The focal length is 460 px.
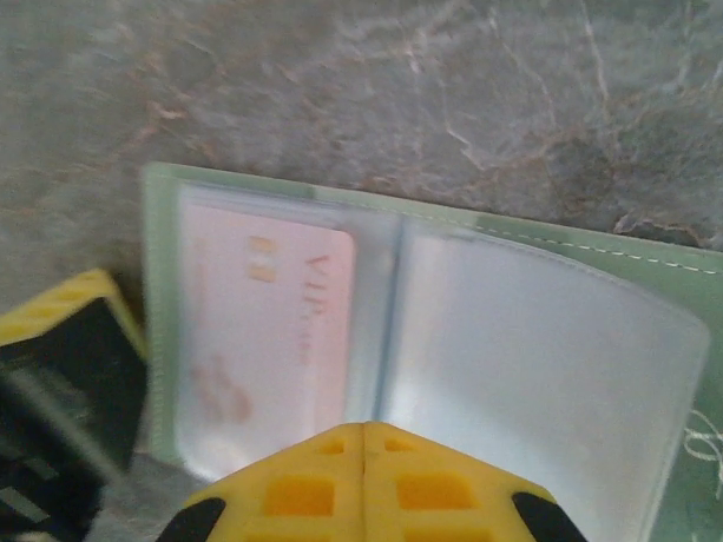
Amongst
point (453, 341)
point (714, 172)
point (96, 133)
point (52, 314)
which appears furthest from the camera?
point (96, 133)

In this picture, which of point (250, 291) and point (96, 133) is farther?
point (96, 133)

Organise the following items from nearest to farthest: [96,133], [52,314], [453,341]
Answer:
[453,341] → [52,314] → [96,133]

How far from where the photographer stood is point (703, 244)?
0.086 m

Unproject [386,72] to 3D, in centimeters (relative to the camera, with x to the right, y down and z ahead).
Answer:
(0.6, -4.7, 10.9)

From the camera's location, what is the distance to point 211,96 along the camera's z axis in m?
0.134

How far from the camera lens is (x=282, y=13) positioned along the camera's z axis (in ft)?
0.389

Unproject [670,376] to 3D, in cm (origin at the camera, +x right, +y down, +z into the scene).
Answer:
(6.2, 2.1, 9.1)

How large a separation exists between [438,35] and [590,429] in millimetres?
92

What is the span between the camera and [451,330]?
0.355 feet

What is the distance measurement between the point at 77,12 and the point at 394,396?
16.3 centimetres

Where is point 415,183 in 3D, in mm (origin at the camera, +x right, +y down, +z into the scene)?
(13, -21, 110)

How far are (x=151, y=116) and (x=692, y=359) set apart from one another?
0.159 m

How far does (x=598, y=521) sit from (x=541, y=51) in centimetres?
10.2

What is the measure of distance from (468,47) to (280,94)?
0.051 meters

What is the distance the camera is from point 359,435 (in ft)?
0.273

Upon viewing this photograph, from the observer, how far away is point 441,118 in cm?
10.5

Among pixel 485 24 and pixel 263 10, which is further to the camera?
pixel 263 10

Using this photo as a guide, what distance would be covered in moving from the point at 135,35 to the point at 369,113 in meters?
0.087

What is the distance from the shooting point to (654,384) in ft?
0.302

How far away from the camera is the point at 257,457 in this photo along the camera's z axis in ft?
0.463

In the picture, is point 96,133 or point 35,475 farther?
point 96,133

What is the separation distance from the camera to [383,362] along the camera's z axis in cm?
12.0
